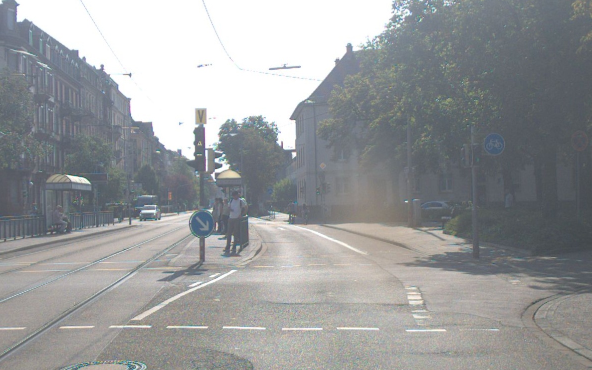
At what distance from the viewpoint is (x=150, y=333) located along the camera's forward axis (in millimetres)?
9298

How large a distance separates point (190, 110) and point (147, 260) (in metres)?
4.18

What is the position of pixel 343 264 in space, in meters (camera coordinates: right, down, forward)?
(1.18, 1.90, 20.21)

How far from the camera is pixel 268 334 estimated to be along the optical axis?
369 inches

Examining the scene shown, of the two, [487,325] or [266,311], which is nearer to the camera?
[487,325]

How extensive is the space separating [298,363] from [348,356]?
2.07 ft

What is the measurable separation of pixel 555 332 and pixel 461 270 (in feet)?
26.0

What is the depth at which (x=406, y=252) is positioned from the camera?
82.9 ft

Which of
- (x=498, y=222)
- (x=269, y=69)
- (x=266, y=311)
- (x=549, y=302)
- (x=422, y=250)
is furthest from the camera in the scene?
(x=269, y=69)

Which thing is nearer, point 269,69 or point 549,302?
point 549,302

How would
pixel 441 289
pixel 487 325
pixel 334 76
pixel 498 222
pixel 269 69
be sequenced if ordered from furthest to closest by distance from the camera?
1. pixel 334 76
2. pixel 269 69
3. pixel 498 222
4. pixel 441 289
5. pixel 487 325

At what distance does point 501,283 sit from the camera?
14989mm

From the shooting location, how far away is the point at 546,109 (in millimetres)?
26039

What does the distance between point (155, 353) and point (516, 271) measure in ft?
35.9

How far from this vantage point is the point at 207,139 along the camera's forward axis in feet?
67.9

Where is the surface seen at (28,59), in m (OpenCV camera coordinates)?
(-25.17, -11.30, 75.90)

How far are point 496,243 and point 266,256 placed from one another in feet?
25.9

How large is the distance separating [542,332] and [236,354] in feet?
12.8

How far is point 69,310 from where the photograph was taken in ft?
38.0

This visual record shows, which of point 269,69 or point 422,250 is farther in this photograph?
point 269,69

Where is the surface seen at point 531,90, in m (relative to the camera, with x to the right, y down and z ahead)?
(8.61, -3.28, 29.87)

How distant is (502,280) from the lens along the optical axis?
1539cm

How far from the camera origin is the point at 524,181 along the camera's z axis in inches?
2618
